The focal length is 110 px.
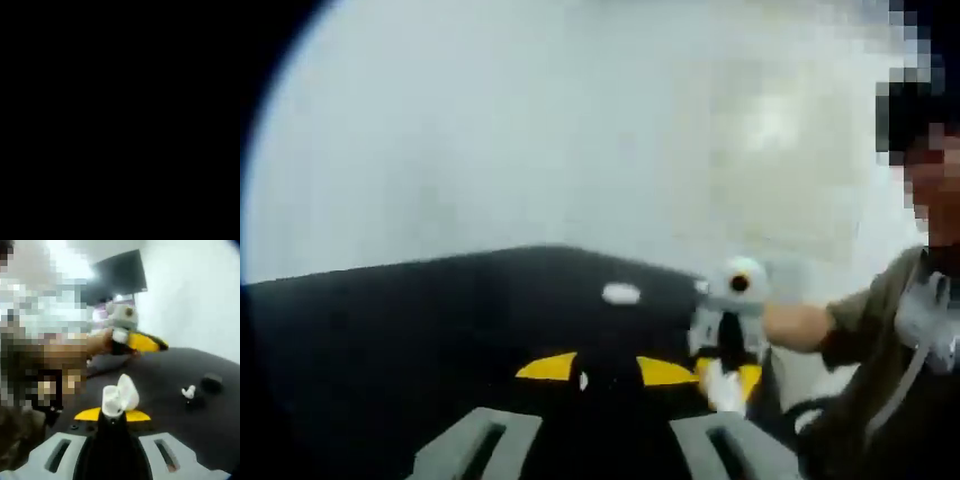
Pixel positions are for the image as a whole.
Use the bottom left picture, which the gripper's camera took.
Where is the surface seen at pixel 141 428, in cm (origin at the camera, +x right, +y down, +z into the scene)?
(1.7, 5.2, 6.7)

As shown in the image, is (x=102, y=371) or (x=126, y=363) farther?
(x=126, y=363)

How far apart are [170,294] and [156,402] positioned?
965 millimetres

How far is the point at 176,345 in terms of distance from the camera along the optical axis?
869 millimetres

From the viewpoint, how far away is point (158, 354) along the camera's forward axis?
489mm

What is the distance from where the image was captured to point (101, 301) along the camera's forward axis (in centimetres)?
79.4

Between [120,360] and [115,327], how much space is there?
0.157 m

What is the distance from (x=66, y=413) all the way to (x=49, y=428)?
0.037 meters

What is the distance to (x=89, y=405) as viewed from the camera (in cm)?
14.3

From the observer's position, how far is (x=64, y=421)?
0.109 m

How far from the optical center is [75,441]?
0.045 metres

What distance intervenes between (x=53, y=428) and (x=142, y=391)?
153 mm

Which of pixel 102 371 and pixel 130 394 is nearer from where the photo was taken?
pixel 130 394

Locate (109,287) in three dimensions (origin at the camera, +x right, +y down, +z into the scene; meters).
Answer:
(-0.066, -0.537, 0.650)

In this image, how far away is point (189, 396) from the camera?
0.140 metres

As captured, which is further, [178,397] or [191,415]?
[178,397]

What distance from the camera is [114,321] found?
255mm
